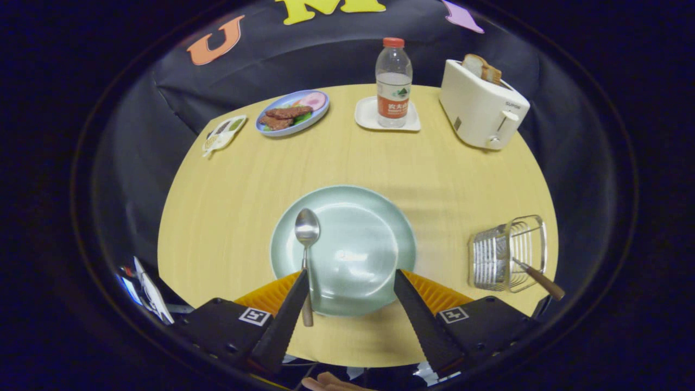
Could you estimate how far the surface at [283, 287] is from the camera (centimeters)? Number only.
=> 10.9
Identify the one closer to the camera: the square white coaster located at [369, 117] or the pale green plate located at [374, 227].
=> pale green plate
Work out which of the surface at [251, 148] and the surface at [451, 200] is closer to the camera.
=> surface at [451, 200]
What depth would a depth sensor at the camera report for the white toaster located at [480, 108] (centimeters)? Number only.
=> 19.8
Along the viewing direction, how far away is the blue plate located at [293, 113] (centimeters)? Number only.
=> 36.1
